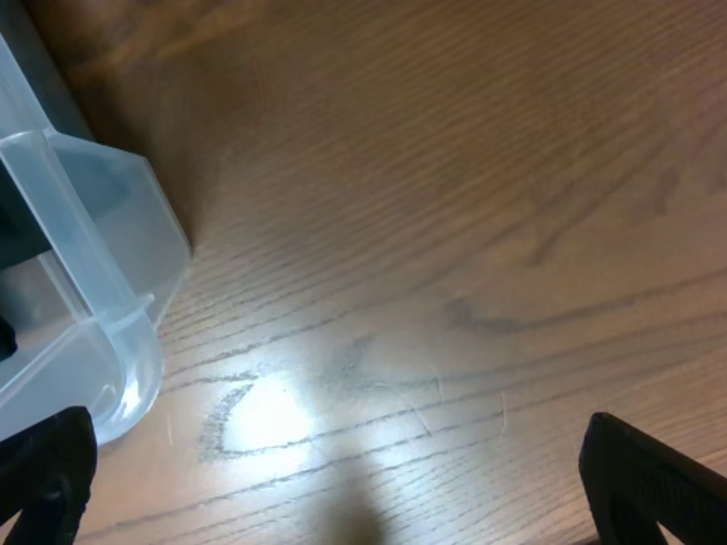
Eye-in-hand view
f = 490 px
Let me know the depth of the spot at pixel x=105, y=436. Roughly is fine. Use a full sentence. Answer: The z-distance from the camera to the spot at pixel x=105, y=436 is 15 cm.
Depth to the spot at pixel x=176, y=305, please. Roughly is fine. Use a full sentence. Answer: Measured from the camera, the spot at pixel x=176, y=305 is 27 cm away.
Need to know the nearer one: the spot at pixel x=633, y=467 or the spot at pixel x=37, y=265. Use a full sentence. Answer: Of the spot at pixel x=633, y=467 and the spot at pixel x=37, y=265, nearest the camera position is the spot at pixel x=633, y=467.
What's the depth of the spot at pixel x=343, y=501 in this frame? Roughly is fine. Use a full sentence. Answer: The spot at pixel x=343, y=501 lies at roughly 31 cm from the camera.
